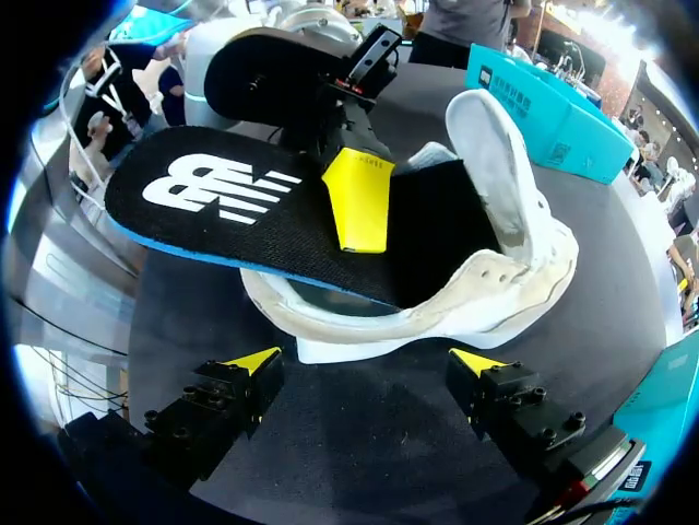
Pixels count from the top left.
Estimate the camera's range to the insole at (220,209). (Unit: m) ~0.061 m.
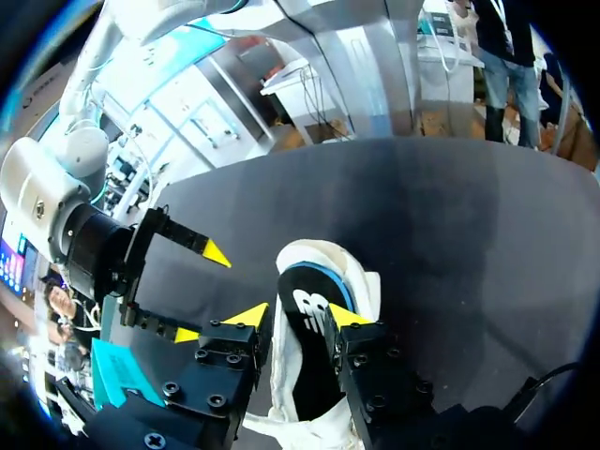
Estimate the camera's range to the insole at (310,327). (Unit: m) ~0.158 m.
